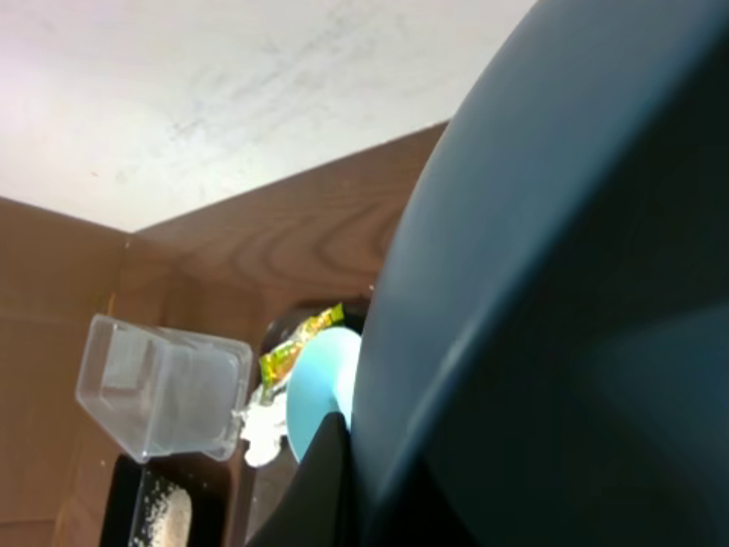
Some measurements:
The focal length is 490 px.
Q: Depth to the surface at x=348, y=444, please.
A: It's 0.08 m away.
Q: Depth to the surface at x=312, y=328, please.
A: It's 0.48 m away.
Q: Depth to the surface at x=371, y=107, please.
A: It's 0.43 m away.
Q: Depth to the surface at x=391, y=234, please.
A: It's 0.46 m away.
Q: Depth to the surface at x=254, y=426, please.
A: It's 0.51 m away.
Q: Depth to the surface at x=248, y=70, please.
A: It's 0.40 m away.
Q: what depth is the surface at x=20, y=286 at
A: The surface at x=20, y=286 sits about 0.97 m away.
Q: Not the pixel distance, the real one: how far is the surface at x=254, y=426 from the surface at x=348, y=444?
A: They're about 0.46 m apart.
